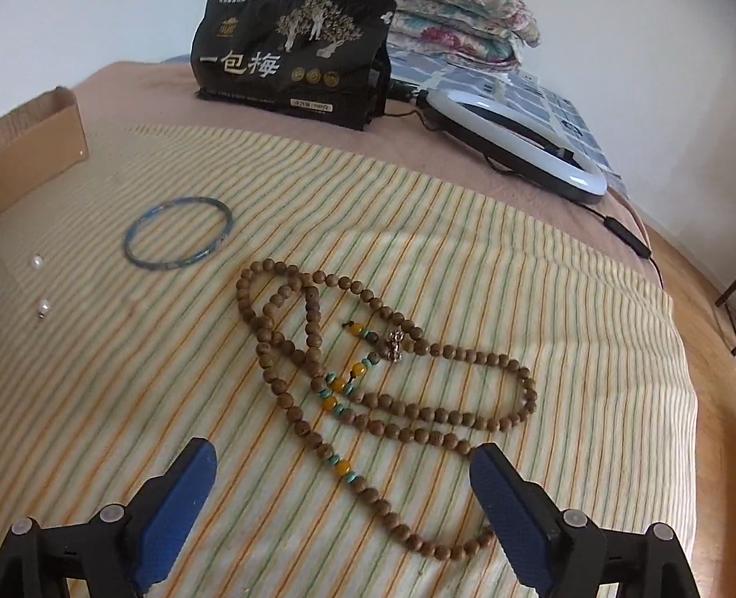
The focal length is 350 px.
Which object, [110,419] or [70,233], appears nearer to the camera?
[110,419]

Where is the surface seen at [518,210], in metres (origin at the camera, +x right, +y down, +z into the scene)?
(0.127, -0.077, 0.274)

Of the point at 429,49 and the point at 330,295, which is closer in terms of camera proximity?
the point at 330,295

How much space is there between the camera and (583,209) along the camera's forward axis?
0.330 meters

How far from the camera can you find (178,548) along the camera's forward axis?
62mm

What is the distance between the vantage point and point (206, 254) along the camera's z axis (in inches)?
7.20

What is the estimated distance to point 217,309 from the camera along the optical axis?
162mm

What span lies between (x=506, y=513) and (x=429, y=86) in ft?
2.311

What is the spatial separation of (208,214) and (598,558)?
24.4 cm

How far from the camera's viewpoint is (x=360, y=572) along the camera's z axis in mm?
101

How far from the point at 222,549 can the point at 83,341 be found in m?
0.123

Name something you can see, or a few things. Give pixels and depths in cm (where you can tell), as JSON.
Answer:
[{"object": "ring light", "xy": [516, 134]}, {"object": "long brown bead necklace", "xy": [359, 370]}, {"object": "thin dark bangle", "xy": [179, 232]}, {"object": "black printed bag", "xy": [291, 60], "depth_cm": 30.2}]

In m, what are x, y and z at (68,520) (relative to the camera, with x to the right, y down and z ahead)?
(-0.122, 0.086, 0.083)

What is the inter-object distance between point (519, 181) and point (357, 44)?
20.8 centimetres

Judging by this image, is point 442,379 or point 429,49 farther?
point 429,49

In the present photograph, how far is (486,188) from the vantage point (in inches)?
11.68

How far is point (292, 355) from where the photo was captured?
0.150 metres

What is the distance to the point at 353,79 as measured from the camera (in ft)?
0.966
